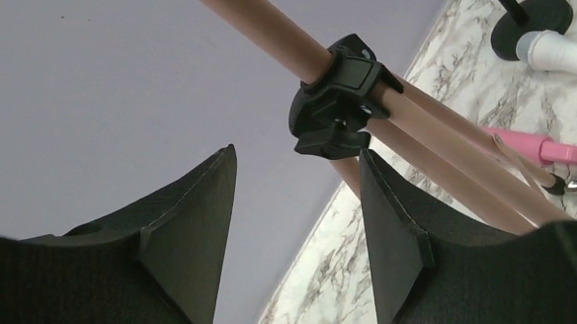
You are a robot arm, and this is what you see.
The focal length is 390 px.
**If this image had been mistakenly mirrored left-to-right, on which side of the tripod @ column 448, row 148 would the white microphone @ column 542, row 49 appear, left or right?**
Left.

**Suppose a caption reads 'the tripod @ column 448, row 148 appears on the right side of the white microphone @ column 542, row 49'. Is the caption in error?**
Yes.

